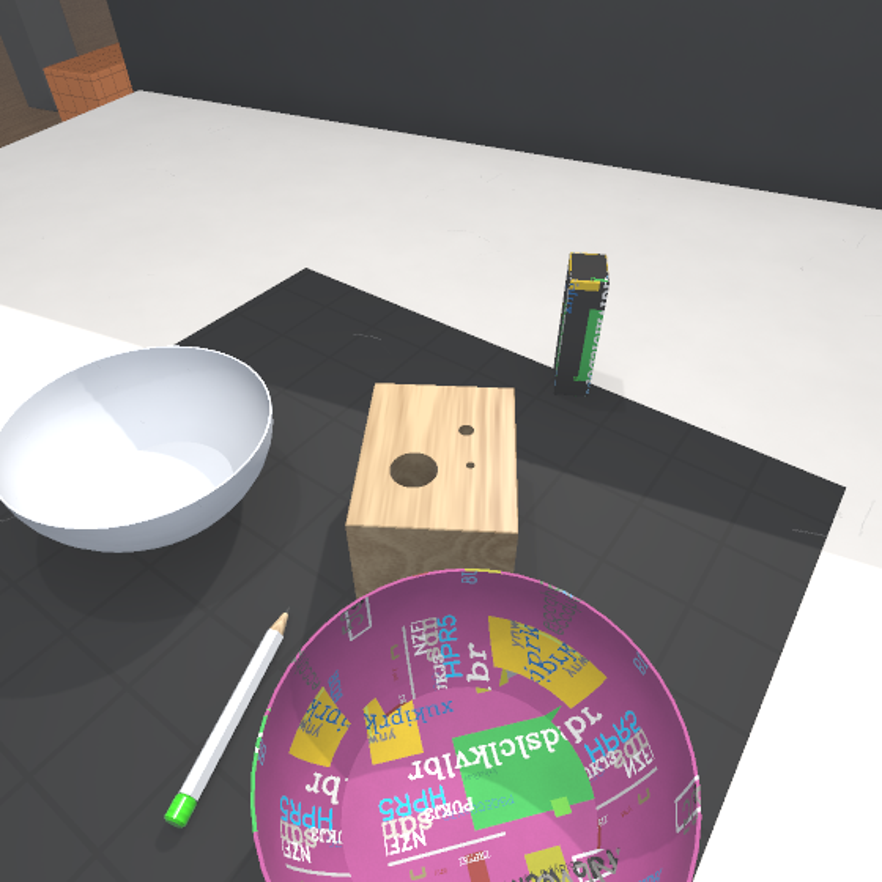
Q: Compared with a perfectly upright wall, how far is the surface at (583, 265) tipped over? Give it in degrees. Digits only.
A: 90
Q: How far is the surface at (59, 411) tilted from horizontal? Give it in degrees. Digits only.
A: 70
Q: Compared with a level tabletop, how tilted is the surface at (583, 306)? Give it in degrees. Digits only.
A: 90
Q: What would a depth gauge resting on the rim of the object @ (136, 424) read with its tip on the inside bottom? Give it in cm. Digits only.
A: 5
